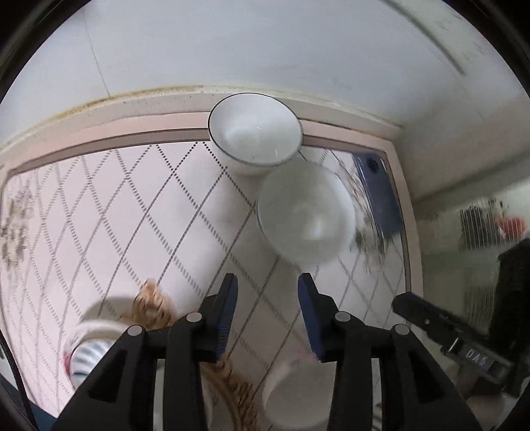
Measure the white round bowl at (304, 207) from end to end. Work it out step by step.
Physical size ≈ 13.9 cm
Edges: (274, 170), (336, 255)
Apparent size = √((336 - 274)² + (255 - 170)²) = 105 px
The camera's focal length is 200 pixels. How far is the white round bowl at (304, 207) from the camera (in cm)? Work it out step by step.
Distance from the camera = focal length × physical size / apparent size = 200 × 13.9 / 105 = 26.5 cm
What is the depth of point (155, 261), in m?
0.205
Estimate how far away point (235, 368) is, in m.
0.203
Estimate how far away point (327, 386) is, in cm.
22.5
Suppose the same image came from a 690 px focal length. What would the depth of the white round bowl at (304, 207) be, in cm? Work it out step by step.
Distance from the camera = focal length × physical size / apparent size = 690 × 13.9 / 105 = 91.3 cm
